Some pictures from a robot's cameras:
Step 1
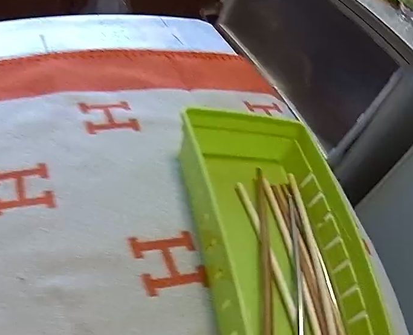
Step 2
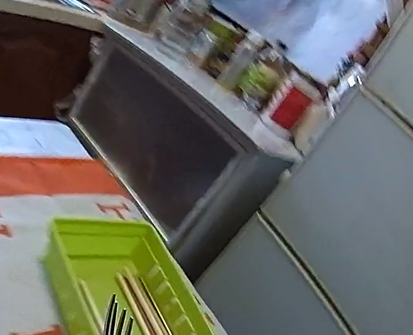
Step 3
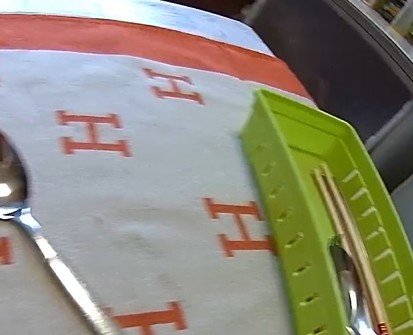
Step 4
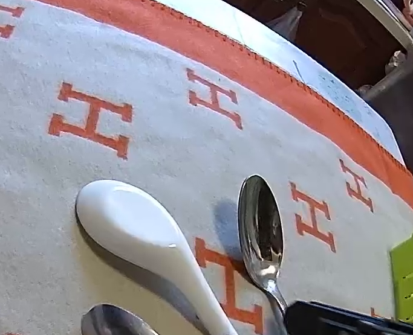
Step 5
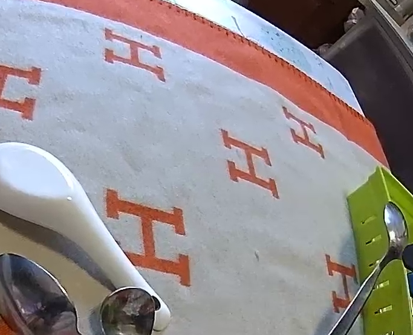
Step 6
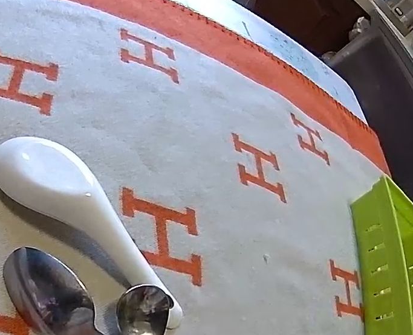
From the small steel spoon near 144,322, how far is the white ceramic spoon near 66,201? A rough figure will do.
Approx. 6 centimetres.
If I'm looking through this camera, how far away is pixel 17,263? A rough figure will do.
Approx. 13 centimetres.
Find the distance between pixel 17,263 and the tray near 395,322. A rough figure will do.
Approx. 27 centimetres.
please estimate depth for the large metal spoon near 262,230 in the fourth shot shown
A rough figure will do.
Approx. 21 centimetres.
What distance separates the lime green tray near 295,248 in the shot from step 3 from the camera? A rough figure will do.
Approx. 24 centimetres.
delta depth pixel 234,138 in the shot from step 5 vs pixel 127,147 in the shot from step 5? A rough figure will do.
Approx. 7 centimetres.
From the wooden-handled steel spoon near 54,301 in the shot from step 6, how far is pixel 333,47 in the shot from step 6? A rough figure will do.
Approx. 118 centimetres.
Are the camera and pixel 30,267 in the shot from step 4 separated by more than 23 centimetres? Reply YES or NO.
NO.
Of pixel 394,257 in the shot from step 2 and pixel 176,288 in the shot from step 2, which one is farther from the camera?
Pixel 394,257 in the shot from step 2.
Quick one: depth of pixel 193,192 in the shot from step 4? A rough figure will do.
Approx. 22 centimetres.
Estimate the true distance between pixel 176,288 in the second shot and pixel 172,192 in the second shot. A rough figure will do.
Approx. 52 centimetres.
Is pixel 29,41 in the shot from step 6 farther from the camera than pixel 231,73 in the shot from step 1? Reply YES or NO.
NO.
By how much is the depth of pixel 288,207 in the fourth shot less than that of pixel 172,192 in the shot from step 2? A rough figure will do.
60 centimetres.
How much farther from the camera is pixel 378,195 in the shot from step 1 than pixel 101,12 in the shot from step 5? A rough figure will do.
41 centimetres.
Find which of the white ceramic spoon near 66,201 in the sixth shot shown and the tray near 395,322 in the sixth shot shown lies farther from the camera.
The tray.
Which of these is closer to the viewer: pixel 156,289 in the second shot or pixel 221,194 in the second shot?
Pixel 156,289 in the second shot.
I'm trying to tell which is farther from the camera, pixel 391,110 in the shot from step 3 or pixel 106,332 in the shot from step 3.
Pixel 391,110 in the shot from step 3.
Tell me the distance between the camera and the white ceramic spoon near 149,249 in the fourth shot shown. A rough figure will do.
Approx. 16 centimetres.
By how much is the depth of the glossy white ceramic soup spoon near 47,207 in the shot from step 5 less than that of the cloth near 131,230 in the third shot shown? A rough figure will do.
7 centimetres.
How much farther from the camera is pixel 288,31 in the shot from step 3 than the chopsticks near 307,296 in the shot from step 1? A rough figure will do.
68 centimetres.
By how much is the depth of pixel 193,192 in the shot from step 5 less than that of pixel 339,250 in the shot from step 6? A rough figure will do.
7 centimetres.
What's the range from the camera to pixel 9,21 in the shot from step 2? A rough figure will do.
Approx. 84 centimetres.
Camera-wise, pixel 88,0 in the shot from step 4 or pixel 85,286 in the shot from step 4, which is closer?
Pixel 85,286 in the shot from step 4.
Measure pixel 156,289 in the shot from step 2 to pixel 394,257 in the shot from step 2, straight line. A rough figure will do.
Approx. 45 centimetres.
